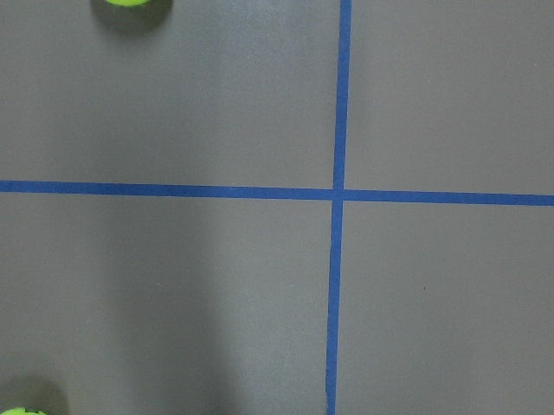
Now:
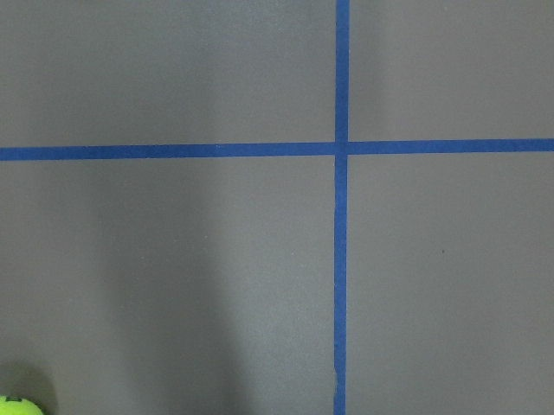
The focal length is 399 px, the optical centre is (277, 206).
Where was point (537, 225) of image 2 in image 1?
[506, 268]
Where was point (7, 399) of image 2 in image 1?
[26, 410]
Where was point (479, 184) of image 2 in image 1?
[456, 231]
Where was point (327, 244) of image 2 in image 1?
[323, 278]
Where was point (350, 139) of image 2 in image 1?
[345, 187]
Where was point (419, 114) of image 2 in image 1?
[405, 168]
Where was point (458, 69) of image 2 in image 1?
[439, 132]
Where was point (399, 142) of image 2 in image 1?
[388, 191]
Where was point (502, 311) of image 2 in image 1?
[476, 344]
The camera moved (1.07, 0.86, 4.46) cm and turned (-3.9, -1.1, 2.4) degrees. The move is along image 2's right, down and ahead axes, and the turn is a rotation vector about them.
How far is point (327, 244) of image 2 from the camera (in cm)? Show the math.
In image 1: (323, 278)
Lens distortion: small
Without the rotation = (323, 278) rotated by (3.9, 1.1, -2.4) degrees = (333, 248)
Parallax in x = 333 - 327 = 6 px, too small to triangulate
Depth by eye ≈ 32.3 cm
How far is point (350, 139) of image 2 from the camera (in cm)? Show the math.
In image 1: (345, 187)
Lens distortion: small
Without the rotation = (345, 187) rotated by (3.9, 1.1, -2.4) degrees = (352, 157)
Parallax in y = 157 - 139 = 18 px
Pixels from centre = 157 - 206 = -49 px
Depth = (focal length × move down - pixels from centre × move ahead) / parallax = (399 × 0.86 - (-49) × 4.46) / 18 = (343.14 - (-218.54)) / 18 = 561.68 / 18 = 31.2 cm
